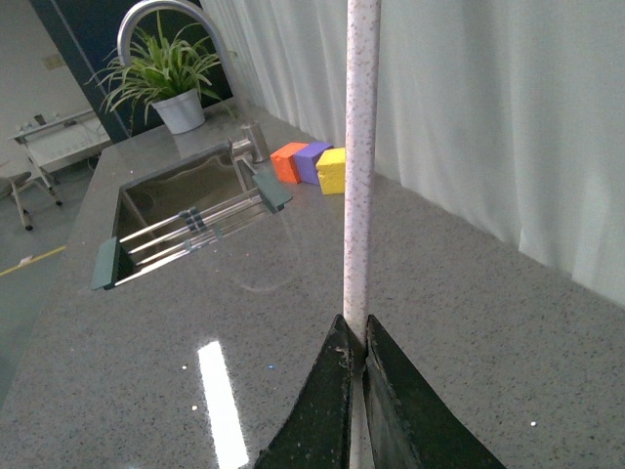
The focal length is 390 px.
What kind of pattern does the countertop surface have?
Fine speckles

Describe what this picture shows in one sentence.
A dark gripper holds a long pale rod upright over a grey countertop that has a sink, a curved faucet, a potted plant and some colourful blocks.

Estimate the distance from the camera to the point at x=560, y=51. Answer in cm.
30.7 centimeters.

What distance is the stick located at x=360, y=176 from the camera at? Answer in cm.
8.1 centimeters.

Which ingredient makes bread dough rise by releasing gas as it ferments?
Yeast

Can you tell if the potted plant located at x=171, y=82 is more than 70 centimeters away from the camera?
Yes.

